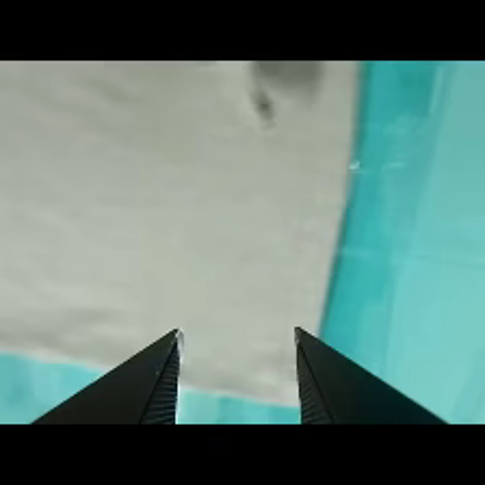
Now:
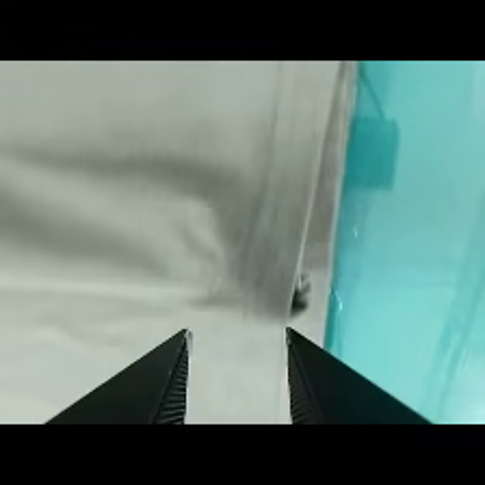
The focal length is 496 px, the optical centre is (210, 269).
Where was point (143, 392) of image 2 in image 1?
on the gripper
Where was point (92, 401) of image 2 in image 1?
on the gripper
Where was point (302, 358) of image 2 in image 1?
on the gripper
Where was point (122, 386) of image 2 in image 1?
on the gripper
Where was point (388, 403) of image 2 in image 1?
on the gripper
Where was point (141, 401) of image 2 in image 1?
on the gripper
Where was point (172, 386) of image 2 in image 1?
on the gripper
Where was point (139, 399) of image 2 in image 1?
on the gripper
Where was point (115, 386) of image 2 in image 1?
on the gripper
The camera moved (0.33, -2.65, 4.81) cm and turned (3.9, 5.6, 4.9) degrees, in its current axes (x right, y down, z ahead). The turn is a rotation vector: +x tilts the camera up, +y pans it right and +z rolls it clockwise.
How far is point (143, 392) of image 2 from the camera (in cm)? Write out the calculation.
In image 1: it moves with the camera, so can't triangulate
Depth: about 11.7 cm
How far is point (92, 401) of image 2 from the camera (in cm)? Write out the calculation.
In image 1: it moves with the camera, so can't triangulate
Depth: about 11.2 cm
